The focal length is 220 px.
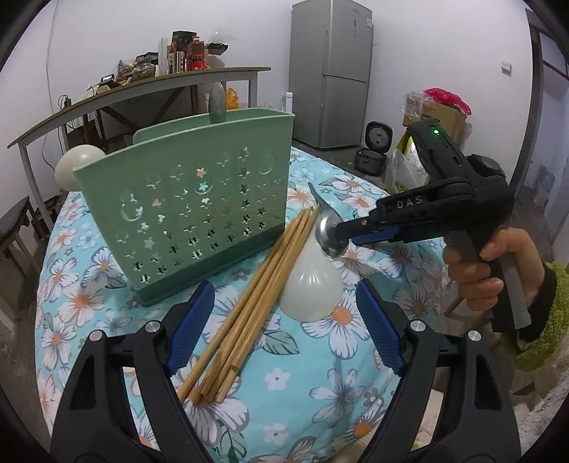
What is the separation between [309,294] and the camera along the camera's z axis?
194mm

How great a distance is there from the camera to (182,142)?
0.13 m

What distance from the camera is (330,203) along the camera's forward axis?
0.32 meters

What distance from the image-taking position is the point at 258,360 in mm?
143

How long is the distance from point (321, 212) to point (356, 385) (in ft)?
0.68

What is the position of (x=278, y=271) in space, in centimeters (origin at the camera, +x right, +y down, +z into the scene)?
(-0.7, 4.4, 20.7)

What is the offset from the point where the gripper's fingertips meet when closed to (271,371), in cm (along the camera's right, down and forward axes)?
(-1.1, 7.2, 0.5)

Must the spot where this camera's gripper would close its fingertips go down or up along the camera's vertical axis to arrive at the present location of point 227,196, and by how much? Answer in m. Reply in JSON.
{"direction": "up", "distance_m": 0.061}

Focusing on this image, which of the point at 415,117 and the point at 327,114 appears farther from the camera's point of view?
the point at 327,114

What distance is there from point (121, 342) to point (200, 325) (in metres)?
0.04

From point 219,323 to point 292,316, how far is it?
0.206 ft

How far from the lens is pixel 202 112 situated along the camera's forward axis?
5.377 feet

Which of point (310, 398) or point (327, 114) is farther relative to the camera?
point (327, 114)

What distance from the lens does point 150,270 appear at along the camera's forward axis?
0.16 metres

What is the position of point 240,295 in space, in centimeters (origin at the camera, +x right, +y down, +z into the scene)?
(-4.1, 6.3, 19.0)

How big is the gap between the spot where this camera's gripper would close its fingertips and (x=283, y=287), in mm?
73

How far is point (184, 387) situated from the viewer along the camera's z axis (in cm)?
11.4

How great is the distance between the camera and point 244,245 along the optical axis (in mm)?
228

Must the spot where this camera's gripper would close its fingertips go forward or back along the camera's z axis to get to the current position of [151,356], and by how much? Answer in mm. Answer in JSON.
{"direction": "back", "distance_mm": 76}

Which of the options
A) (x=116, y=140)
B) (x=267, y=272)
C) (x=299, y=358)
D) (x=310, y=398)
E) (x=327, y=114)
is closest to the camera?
(x=310, y=398)

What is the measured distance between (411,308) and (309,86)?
2.19 m

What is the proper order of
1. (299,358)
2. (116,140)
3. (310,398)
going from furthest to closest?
1. (116,140)
2. (299,358)
3. (310,398)

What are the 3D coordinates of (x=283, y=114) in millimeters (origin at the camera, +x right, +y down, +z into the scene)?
(-2, -106, 188)

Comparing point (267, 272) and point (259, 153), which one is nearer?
point (259, 153)

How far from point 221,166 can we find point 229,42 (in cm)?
226.5

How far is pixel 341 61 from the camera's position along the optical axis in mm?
1548

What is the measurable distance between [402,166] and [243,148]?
1288 millimetres
